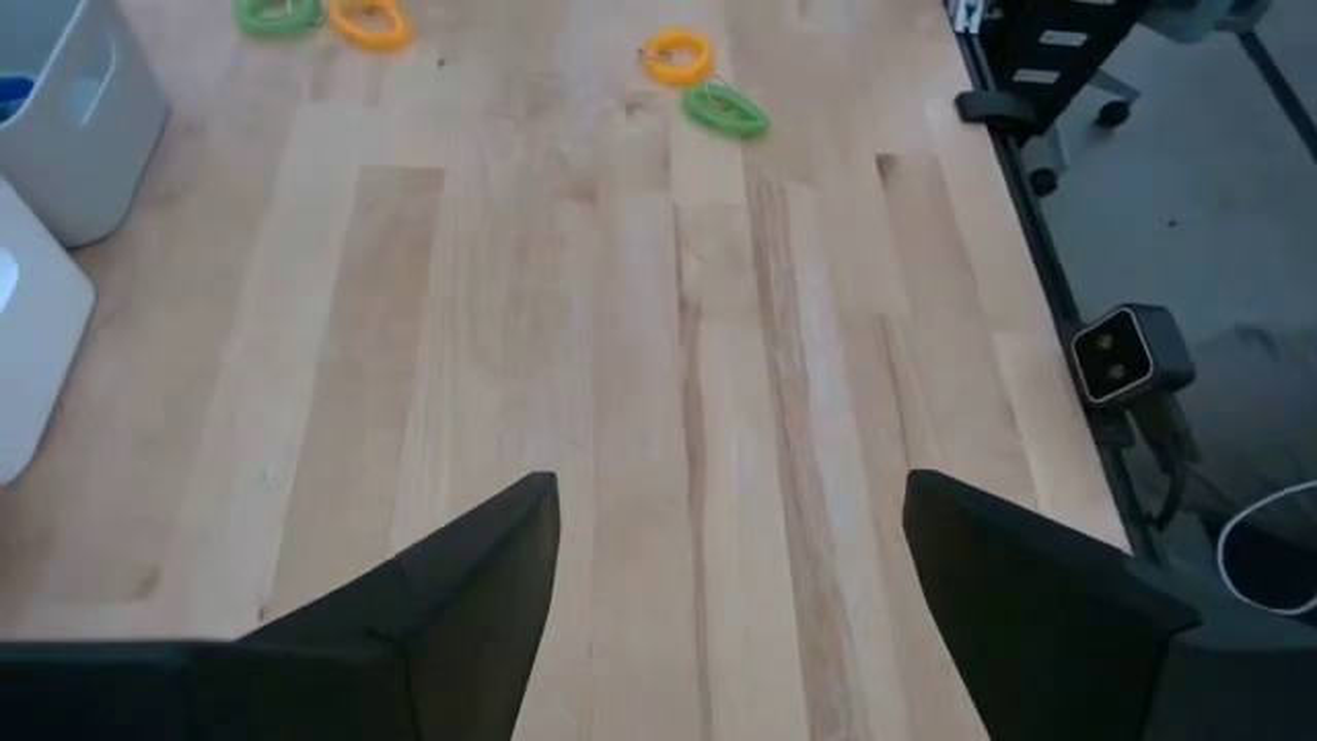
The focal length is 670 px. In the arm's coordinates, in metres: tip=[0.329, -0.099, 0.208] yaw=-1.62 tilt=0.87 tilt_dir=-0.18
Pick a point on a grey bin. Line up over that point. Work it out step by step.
Grey bin: at (79, 132)
Spot straight below the gripper: (616, 655)
Gap right in the picture ≈ -0.272 m
Gap up in the picture ≈ 0.225 m
Picture right, in the arm's axes = (cos(yaw), sin(yaw)) = (cos(-1.62), sin(-1.62)) = (-0.049, -0.999)
Picture up, in the arm's axes = (-sin(yaw), cos(yaw)) = (0.999, -0.049)
Move = gap right * picture right + gap up * picture up = -0.272 * (-0.049, -0.999) + 0.225 * (0.999, -0.049) = (0.238, 0.261) m
New position = tip + move = (0.329, -0.099) + (0.238, 0.261) = (0.567, 0.162) m
Length of the move = sqrt(0.238^2 + 0.261^2) = 0.353 m
Lined up to begin with (within 0.02 m)? 0.353 >= 0.02, so no
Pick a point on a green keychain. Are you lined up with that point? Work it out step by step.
Green keychain: at (721, 110)
Spot straight below the gripper: (616, 655)
Gap right in the picture ≈ 0.058 m
Gap up in the picture ≈ 0.338 m
Picture right, in the arm's axes = (cos(yaw), sin(yaw)) = (cos(-1.62), sin(-1.62)) = (-0.049, -0.999)
Picture up, in the arm's axes = (-sin(yaw), cos(yaw)) = (0.999, -0.049)
Move = gap right * picture right + gap up * picture up = 0.058 * (-0.049, -0.999) + 0.338 * (0.999, -0.049) = (0.335, -0.075) m
New position = tip + move = (0.329, -0.099) + (0.335, -0.075) = (0.664, -0.174) m
Length of the move = sqrt(0.335^2 + (-0.075)^2) = 0.343 m
Lined up (within 0.02 m)? 0.343 >= 0.02, so no
